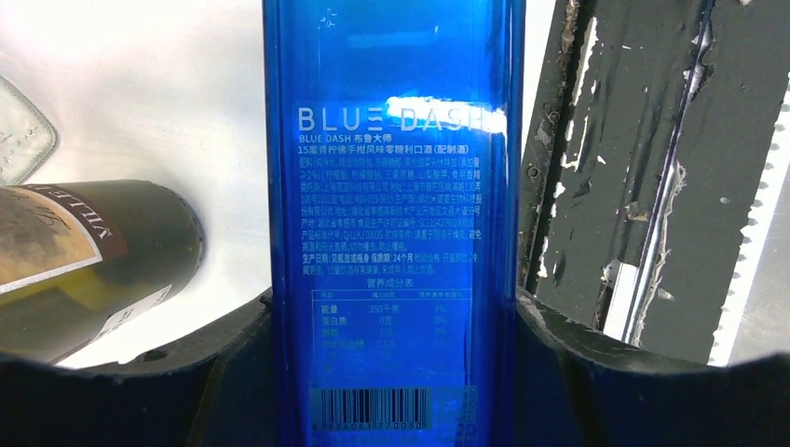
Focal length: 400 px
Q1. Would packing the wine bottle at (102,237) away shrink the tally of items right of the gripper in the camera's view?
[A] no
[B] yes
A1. [A] no

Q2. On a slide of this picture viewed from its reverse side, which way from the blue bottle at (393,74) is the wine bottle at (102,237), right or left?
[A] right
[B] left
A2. [A] right

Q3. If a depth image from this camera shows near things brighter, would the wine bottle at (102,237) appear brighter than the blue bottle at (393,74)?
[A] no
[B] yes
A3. [A] no

